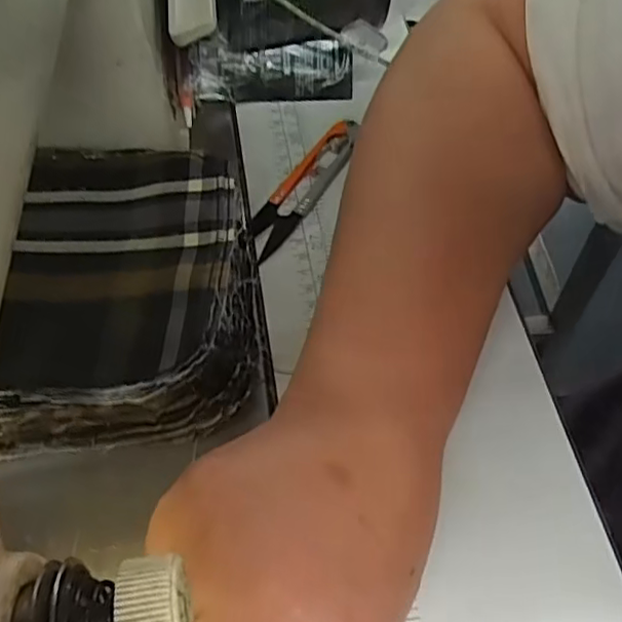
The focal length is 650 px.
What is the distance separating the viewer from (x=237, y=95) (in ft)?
1.228

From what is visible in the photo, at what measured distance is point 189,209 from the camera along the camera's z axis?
0.277 metres

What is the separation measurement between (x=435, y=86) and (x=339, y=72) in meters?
0.096

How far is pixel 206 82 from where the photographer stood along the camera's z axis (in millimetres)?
363

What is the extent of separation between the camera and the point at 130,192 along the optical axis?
0.288 metres

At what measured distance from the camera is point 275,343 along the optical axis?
296 mm

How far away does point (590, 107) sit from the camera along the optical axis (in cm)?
27.0

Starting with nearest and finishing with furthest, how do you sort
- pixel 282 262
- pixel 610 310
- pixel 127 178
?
pixel 127 178
pixel 282 262
pixel 610 310

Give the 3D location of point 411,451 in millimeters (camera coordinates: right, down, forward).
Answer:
(34, 47, 219)

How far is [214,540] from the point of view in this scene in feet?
0.606

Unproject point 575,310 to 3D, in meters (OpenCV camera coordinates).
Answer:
(0.363, -0.001, 0.894)

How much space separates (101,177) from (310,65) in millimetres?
146

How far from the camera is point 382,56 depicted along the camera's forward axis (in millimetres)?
361

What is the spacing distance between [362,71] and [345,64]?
0.011 metres

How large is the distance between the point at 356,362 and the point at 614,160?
0.143m

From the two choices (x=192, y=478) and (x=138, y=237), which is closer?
(x=192, y=478)

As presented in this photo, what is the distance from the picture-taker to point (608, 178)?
277 millimetres

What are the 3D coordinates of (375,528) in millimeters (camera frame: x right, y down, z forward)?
(19, 65, 196)

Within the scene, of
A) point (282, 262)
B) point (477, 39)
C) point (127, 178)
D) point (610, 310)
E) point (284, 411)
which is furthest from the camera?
point (610, 310)

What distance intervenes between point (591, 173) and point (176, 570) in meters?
0.241

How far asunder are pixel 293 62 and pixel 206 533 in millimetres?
274

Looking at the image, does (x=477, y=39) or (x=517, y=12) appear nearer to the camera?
(x=477, y=39)
